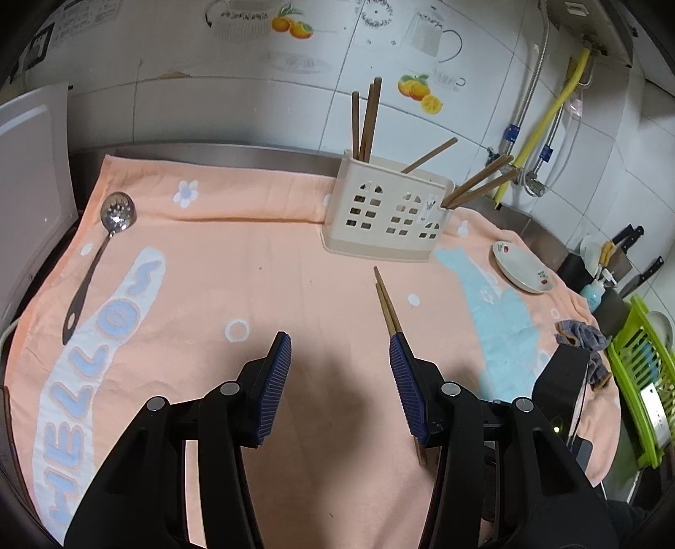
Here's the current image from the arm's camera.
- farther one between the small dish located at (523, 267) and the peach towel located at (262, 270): The small dish
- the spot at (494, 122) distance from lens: 420 mm
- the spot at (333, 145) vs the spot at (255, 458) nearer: The spot at (255, 458)
